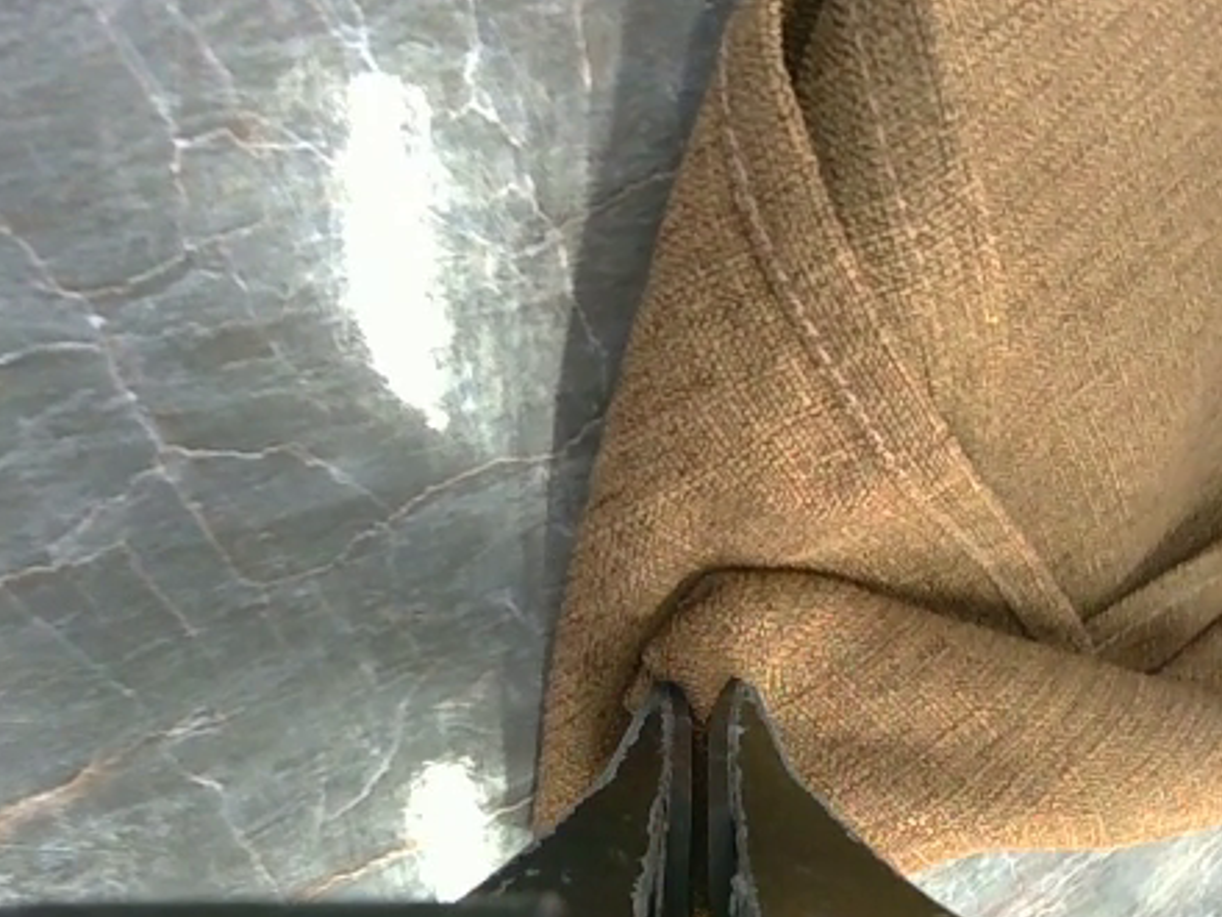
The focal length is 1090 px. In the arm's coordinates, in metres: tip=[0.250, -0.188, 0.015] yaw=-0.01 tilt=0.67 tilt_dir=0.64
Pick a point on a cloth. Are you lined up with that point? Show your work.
Cloth: at (1117, 270)
Going straight down, the gripper lands at: (665, 675)
Offset right in the image: about 0.084 m
Offset up in the image: about 0.047 m
Image right, in the arm's axes = (cos(yaw), sin(yaw)) = (cos(-0.01), sin(-0.01)) = (1.000, -0.010)
Image up, in the arm's axes = (-sin(yaw), cos(yaw)) = (0.010, 1.000)
Move = offset right * image right + offset up * image up = 0.084 * (1.000, -0.010) + 0.047 * (0.010, 1.000) = (0.084, 0.046) m
Goal = tip + move = (0.250, -0.188) + (0.084, 0.046) = (0.334, -0.142) m
Distance to move = sqrt(0.084^2 + 0.046^2) = 0.096 m
Lined up (within 0.02 m)? 0.096 >= 0.02, so no
